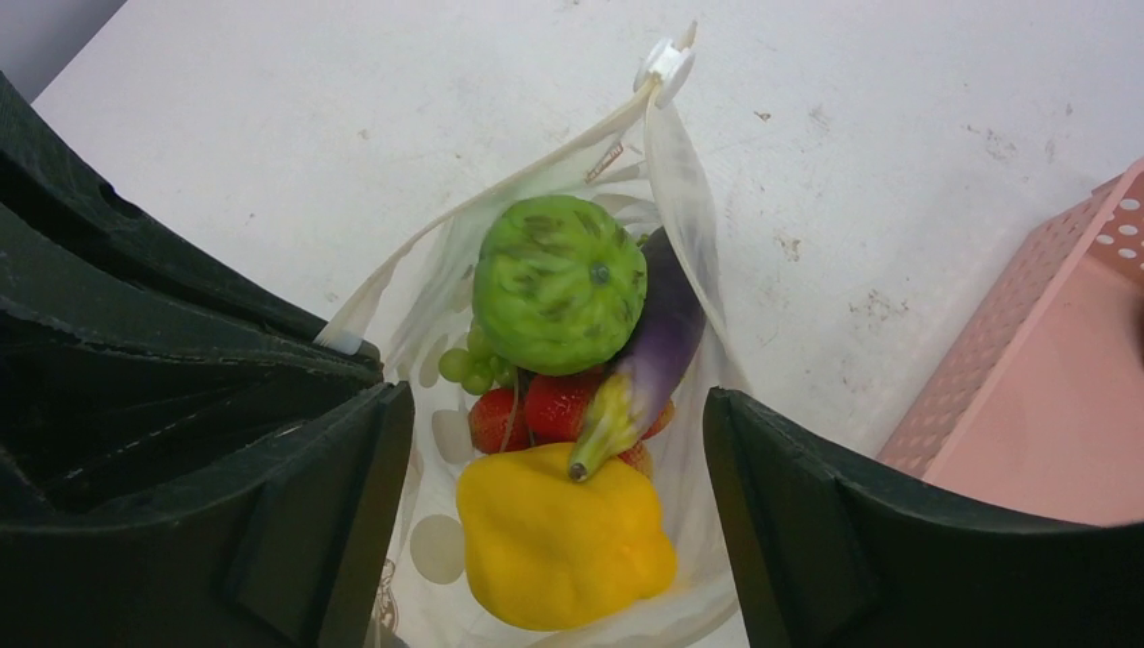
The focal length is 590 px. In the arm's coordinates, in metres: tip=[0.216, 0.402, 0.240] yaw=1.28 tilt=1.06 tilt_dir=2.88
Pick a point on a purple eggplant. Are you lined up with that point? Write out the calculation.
Purple eggplant: pixel (653, 358)
Spot straight below the gripper: (576, 411)
Gap right in the picture ≈ 0.033 m
Gap up in the picture ≈ 0.021 m
Picture right, in the arm's axes = (cos(yaw), sin(yaw)) = (cos(1.28), sin(1.28)) = (0.287, 0.958)
Picture up, in the arm's axes = (-sin(yaw), cos(yaw)) = (-0.958, 0.287)
Move = gap right * picture right + gap up * picture up = 0.033 * (0.287, 0.958) + 0.021 * (-0.958, 0.287) = (-0.011, 0.038) m
New position = tip + move = (0.216, 0.402) + (-0.011, 0.038) = (0.205, 0.440) m
Length of the move = sqrt((-0.011)^2 + 0.038^2) = 0.040 m
Lined up (within 0.02 m)? 0.040 >= 0.02, so no
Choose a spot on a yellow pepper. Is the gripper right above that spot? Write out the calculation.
Yellow pepper: pixel (569, 554)
Spot straight below the gripper: (576, 411)
Gap right in the picture ≈ -0.001 m
Gap up in the picture ≈ -0.050 m
Picture right, in the arm's axes = (cos(yaw), sin(yaw)) = (cos(1.28), sin(1.28)) = (0.287, 0.958)
Picture up, in the arm's axes = (-sin(yaw), cos(yaw)) = (-0.958, 0.287)
Move = gap right * picture right + gap up * picture up = -0.001 * (0.287, 0.958) + (-0.050) * (-0.958, 0.287) = (0.048, -0.015) m
New position = tip + move = (0.216, 0.402) + (0.048, -0.015) = (0.264, 0.387) m
Length of the move = sqrt(0.048^2 + (-0.015)^2) = 0.050 m
Lined up (within 0.02 m)? 0.050 >= 0.02, so no
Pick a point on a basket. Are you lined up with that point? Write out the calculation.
Basket: pixel (1019, 432)
Spot straight below the gripper: (576, 411)
Gap right in the picture ≈ 0.269 m
Gap up in the picture ≈ -0.010 m
Picture right, in the arm's axes = (cos(yaw), sin(yaw)) = (cos(1.28), sin(1.28)) = (0.287, 0.958)
Picture up, in the arm's axes = (-sin(yaw), cos(yaw)) = (-0.958, 0.287)
Move = gap right * picture right + gap up * picture up = 0.269 * (0.287, 0.958) + (-0.010) * (-0.958, 0.287) = (0.087, 0.255) m
New position = tip + move = (0.216, 0.402) + (0.087, 0.255) = (0.303, 0.657) m
Length of the move = sqrt(0.087^2 + 0.255^2) = 0.269 m
Lined up (within 0.02 m)? 0.269 >= 0.02, so no
